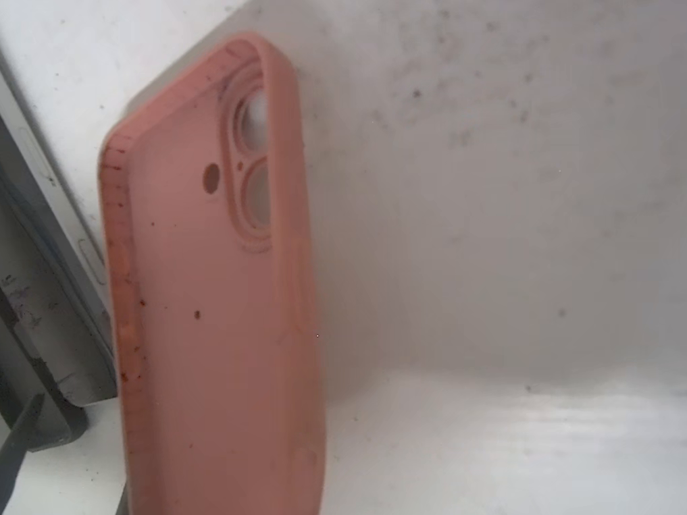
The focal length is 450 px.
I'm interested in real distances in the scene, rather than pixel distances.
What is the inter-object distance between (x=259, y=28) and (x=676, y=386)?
11.5cm

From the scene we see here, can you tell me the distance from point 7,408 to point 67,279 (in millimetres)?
133

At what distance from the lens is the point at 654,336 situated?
0.095 m

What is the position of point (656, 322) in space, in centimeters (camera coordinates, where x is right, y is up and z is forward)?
(6.0, -1.2, 9.4)

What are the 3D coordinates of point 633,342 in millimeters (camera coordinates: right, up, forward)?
(58, -16, 97)

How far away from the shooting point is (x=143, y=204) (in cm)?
13.2

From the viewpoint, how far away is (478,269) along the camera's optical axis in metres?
0.105

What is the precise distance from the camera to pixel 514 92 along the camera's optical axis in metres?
0.093

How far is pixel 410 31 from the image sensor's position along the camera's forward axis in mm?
97

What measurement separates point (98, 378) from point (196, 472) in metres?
0.083

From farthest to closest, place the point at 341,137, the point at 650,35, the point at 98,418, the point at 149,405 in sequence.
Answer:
the point at 98,418, the point at 149,405, the point at 341,137, the point at 650,35

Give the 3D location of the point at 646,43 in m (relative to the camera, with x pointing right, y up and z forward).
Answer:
(0.049, 0.033, 0.083)

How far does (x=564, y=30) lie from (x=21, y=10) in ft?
0.522

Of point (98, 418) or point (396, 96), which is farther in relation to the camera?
point (98, 418)

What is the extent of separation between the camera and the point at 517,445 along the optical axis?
0.115 m

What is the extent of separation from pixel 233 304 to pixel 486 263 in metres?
0.061

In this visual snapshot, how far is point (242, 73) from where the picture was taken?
11.0cm

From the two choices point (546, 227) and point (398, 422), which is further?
point (398, 422)

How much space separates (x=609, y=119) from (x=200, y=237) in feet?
0.305

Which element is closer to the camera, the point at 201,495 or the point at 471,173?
the point at 471,173

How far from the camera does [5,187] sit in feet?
0.542

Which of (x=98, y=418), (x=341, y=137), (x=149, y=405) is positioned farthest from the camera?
(x=98, y=418)

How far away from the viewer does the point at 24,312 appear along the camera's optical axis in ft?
0.627
